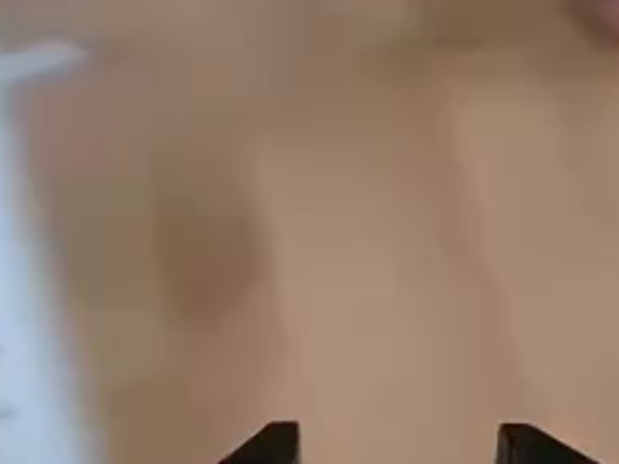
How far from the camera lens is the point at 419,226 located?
0.365 metres

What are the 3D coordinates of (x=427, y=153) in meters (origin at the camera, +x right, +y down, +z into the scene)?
(0.053, -0.035, 0.375)

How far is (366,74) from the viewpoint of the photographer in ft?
1.277

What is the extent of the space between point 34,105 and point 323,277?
162 millimetres

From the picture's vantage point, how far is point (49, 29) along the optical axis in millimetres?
410

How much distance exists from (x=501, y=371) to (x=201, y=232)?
145 millimetres

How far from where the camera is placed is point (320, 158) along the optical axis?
0.378m

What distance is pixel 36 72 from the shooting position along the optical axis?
0.403 meters

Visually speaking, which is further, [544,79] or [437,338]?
[544,79]

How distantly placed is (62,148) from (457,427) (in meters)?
0.221

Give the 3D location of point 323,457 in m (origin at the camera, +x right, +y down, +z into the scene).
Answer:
(0.006, 0.095, 0.337)

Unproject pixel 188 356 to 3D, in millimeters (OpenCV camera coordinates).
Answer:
(-52, 54, 355)

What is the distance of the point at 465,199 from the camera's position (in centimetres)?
36.7

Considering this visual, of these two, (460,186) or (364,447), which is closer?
(364,447)

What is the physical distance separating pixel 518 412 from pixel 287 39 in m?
0.202

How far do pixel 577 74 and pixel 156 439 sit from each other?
0.249m

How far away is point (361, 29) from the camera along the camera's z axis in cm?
39.7

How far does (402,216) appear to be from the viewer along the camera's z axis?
0.367 m

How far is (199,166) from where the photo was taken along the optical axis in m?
0.382

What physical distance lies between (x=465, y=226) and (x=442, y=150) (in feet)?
0.122

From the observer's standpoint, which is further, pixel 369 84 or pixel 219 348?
pixel 369 84
